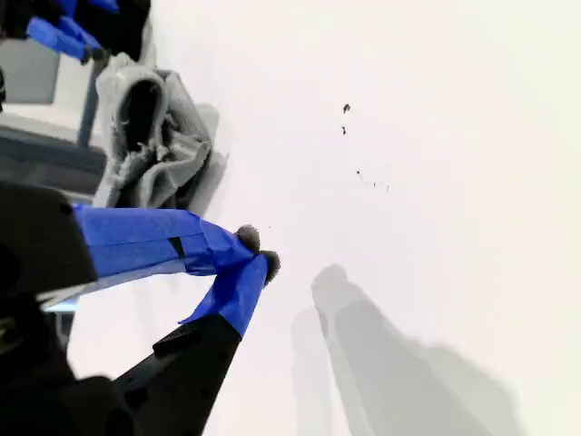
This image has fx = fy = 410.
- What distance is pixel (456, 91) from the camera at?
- 0.118 metres
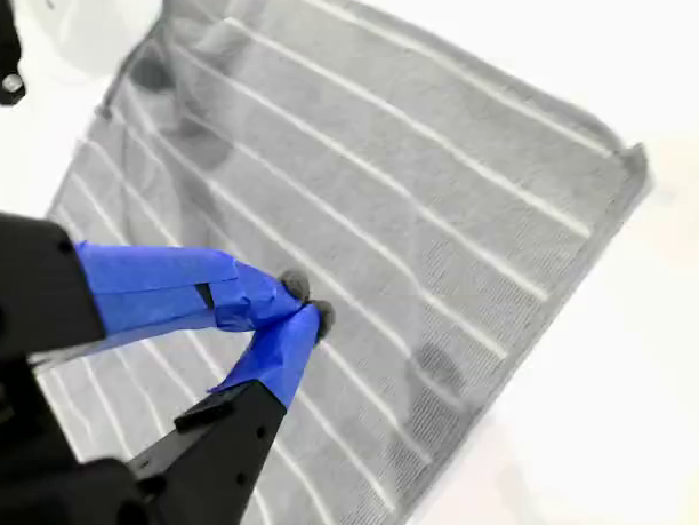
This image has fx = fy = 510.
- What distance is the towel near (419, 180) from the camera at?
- 0.216 metres
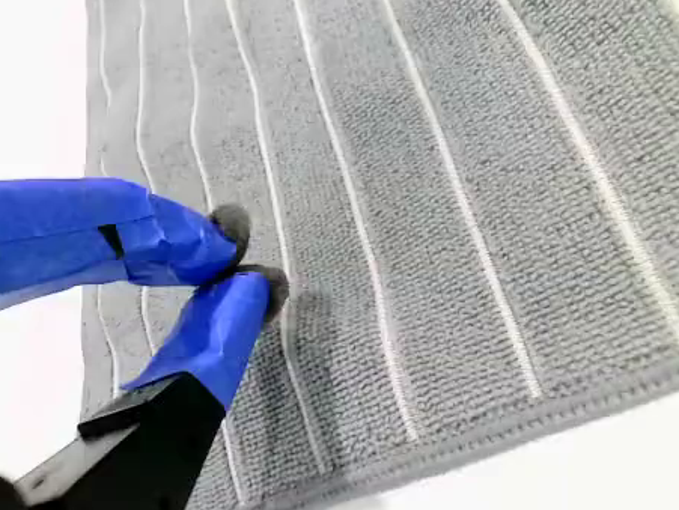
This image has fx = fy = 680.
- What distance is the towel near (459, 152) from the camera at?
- 0.143 metres
